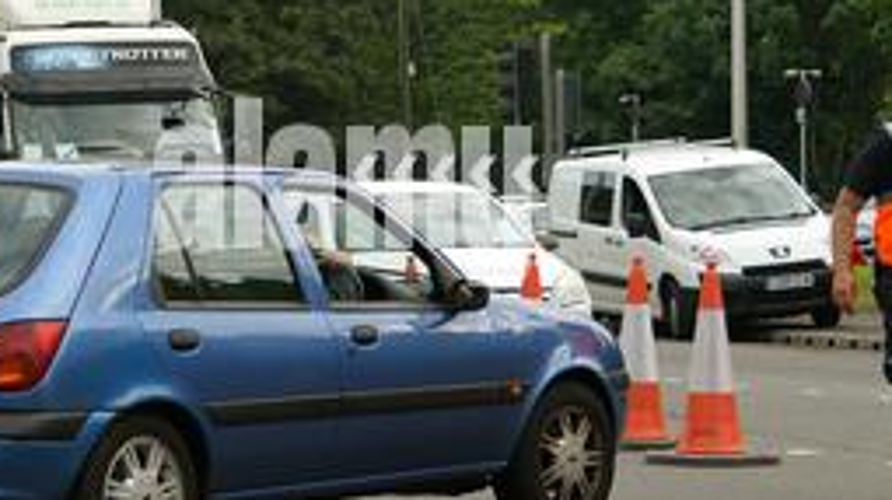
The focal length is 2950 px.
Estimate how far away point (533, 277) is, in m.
20.50
